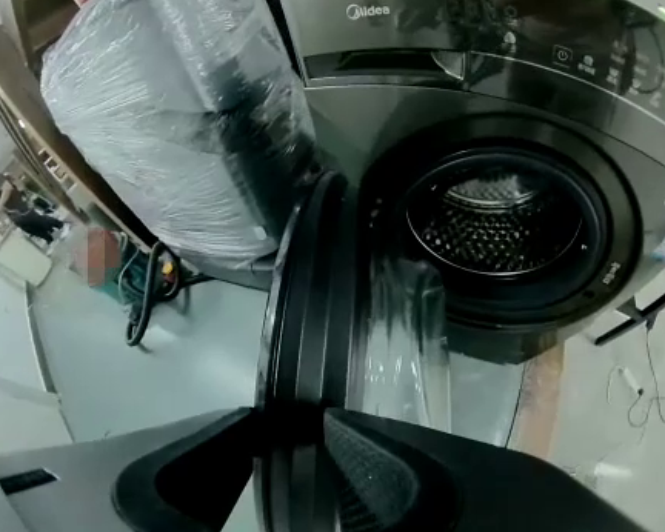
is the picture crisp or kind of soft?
it's kind of soft and a bit blurry, especially in the background.

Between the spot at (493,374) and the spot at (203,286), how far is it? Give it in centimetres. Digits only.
127.1

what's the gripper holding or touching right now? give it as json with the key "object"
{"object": "washing machine door"}

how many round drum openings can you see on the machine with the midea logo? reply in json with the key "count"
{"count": 1}

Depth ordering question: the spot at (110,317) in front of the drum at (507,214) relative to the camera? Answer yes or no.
no

